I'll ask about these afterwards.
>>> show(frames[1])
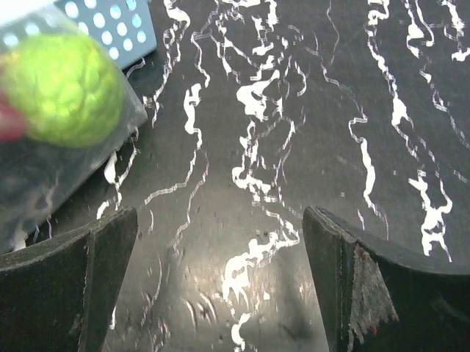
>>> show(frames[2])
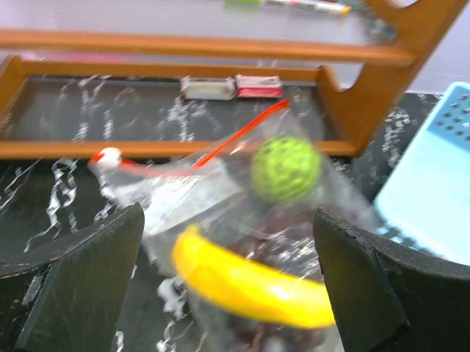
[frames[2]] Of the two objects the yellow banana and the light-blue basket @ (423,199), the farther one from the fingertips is the light-blue basket.
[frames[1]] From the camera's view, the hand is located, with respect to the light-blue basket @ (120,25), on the right.
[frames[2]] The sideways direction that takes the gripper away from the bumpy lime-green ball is left.
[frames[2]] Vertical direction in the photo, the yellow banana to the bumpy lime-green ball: up.
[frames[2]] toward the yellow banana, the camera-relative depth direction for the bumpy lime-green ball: closer
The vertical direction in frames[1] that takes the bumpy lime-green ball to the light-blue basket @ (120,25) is up.
